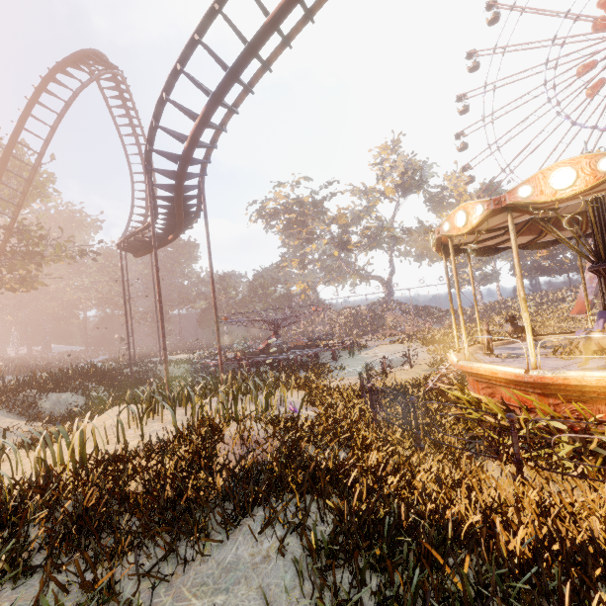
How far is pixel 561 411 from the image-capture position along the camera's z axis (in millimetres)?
6183

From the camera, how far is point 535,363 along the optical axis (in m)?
6.35

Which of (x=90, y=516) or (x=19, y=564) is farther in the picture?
(x=90, y=516)

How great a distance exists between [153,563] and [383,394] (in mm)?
8388

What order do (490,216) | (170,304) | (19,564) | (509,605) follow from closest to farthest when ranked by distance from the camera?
(509,605) < (19,564) < (490,216) < (170,304)

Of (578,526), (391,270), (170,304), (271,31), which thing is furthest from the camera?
(170,304)

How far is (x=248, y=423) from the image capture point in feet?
23.3

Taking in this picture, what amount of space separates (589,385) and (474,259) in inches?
3058

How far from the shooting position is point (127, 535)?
388cm

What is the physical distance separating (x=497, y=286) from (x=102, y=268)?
96.0 m

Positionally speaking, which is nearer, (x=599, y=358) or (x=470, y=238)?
(x=599, y=358)

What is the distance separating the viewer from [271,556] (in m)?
3.25

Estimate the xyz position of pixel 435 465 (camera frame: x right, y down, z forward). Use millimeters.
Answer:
(2694, 3307, 6439)

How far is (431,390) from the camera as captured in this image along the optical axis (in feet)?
36.4

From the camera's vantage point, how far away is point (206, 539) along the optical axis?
3.39 meters

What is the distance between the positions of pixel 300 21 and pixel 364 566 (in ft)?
43.3

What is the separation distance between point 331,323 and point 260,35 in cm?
4906

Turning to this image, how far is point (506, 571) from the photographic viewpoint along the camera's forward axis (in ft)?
8.39

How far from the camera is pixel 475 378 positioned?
801cm

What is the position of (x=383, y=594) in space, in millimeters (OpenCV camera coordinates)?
(628, 2293, 2471)

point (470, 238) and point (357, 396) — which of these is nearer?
point (470, 238)

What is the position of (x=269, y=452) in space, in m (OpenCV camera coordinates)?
(-0.59, 2.64, 5.54)

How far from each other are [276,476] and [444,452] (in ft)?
14.0
